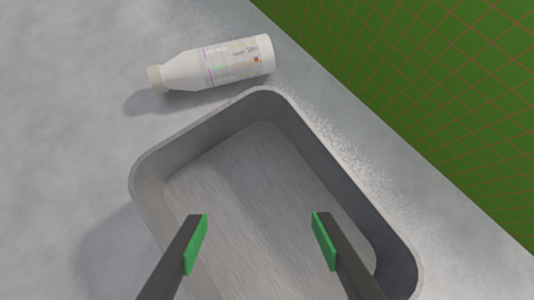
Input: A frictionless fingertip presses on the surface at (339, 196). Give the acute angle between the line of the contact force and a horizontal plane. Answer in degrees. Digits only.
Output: 1
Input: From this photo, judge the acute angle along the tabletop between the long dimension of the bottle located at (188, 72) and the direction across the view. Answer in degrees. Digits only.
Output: 17
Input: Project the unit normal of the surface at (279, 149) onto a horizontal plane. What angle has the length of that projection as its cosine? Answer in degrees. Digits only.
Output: 90
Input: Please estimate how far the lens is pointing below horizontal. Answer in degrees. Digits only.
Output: 72
